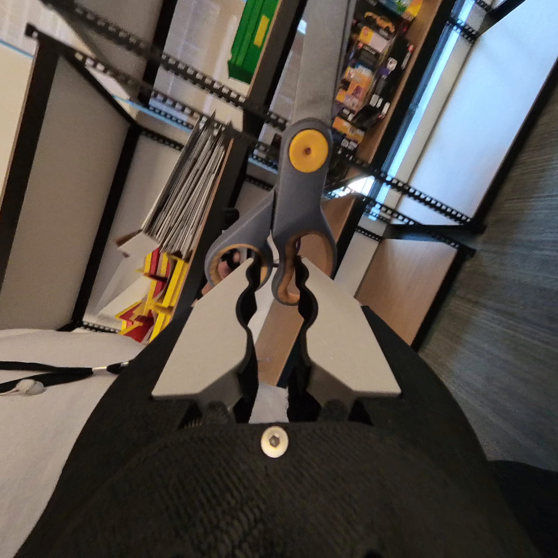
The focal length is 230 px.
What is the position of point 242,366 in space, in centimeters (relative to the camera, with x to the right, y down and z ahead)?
(-1.1, 2.6, 7.1)

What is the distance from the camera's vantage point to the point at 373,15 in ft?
3.239

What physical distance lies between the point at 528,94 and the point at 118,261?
2.229 metres

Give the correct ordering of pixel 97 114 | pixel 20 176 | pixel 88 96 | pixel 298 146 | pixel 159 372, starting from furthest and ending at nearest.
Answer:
pixel 97 114 > pixel 88 96 > pixel 20 176 > pixel 298 146 > pixel 159 372

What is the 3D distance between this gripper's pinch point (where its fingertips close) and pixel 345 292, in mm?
62

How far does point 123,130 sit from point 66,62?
479 mm

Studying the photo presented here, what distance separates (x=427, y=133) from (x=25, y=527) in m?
2.147

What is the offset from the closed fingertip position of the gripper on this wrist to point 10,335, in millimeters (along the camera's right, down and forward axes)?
(-357, 88, 159)

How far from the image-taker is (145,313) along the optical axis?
120.6 cm

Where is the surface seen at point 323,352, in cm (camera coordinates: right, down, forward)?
(1.4, 2.3, 7.5)

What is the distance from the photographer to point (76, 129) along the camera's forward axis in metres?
0.905

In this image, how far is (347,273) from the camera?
1.708 meters

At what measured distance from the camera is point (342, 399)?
0.064 metres

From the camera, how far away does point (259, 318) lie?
1670mm

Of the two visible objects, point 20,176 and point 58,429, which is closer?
point 58,429

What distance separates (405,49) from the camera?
0.890 meters

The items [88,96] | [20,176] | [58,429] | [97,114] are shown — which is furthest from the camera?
[97,114]

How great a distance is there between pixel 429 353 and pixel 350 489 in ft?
4.442

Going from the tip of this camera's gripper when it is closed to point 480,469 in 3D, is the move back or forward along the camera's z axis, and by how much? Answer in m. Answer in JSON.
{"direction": "back", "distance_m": 0.104}

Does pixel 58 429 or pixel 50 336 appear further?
pixel 50 336

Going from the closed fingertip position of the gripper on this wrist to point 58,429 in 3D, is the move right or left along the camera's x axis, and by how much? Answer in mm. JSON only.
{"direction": "left", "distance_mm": 207}

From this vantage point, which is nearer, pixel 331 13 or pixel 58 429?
pixel 331 13

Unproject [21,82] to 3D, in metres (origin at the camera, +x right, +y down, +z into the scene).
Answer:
(-1.289, -0.984, 1.173)

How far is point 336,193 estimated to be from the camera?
54.40 inches

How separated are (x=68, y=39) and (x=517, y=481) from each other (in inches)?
81.17

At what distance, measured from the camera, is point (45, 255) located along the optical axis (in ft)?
3.197

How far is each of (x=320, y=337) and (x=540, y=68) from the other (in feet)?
5.651
